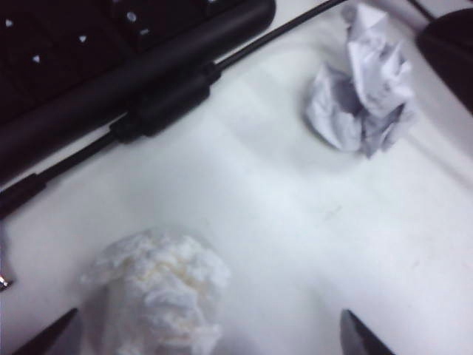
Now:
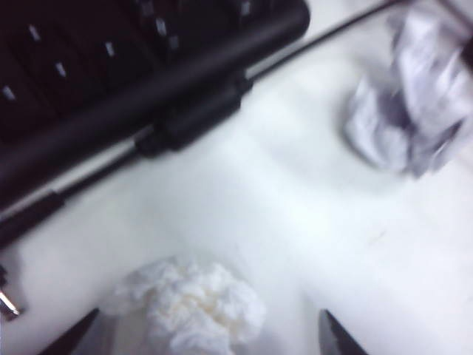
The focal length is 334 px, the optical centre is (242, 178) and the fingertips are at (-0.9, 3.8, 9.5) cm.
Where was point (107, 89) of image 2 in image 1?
[82, 78]
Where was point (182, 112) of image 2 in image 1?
[153, 98]
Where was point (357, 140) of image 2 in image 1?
[316, 124]
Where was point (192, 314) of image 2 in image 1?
[164, 277]
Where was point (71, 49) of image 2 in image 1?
[46, 39]
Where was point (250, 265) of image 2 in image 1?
[219, 237]
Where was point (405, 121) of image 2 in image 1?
[359, 106]
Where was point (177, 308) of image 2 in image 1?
[151, 274]
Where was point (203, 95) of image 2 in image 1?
[174, 82]
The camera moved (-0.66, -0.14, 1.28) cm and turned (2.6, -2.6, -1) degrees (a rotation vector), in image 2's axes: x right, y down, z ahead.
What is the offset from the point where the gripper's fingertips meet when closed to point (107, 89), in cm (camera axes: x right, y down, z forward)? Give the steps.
In image 1: (82, 78)
Lens distortion: small
With the camera's turn undone = (82, 78) rotated by (-2.6, 2.6, 1) degrees = (104, 94)
Parallax in y = 94 - 89 = 5 px, too small to triangulate
Depth by eye ~ 12.4 cm
Right of the camera = (x - centre x) * depth / focal length = (107 - 242) * 12.4 / 334 = -5.0 cm
Down from the camera = (y - centre y) * depth / focal length = (89 - 178) * 12.4 / 334 = -3.3 cm
From the fingertips = (right, down, depth) - fingertips = (-5.0, -3.3, 12.4) - (-0.9, 3.8, 9.5) = (-4.1, -7.1, 2.9) cm
Between the fingers? no
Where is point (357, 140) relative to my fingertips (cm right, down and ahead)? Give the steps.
In image 1: (316, 124)
Lens distortion: small
With the camera's turn undone = (316, 124) rotated by (-2.6, 2.6, 1) degrees = (332, 140)
Parallax in x = 332 - 357 = -25 px
Pixels from centre = 332 - 242 = 90 px
Depth = (focal length * move right - pixels from centre * move ahead) / parallax = (334 * (-0.66) - 90 * 1.28) / (-25) = (-220.44 - 115.2) / (-25) = -335.64 / (-25) = 13.4 cm
Right of the camera = (x - centre x) * depth / focal length = (357 - 242) * 13.4 / 334 = 4.6 cm
Down from the camera = (y - centre y) * depth / focal length = (140 - 178) * 13.4 / 334 = -1.5 cm
From the fingertips = (right, down, depth) - fingertips = (4.6, -1.5, 13.4) - (-0.9, 3.8, 9.5) = (5.5, -5.3, 3.9) cm
Between the fingers? no
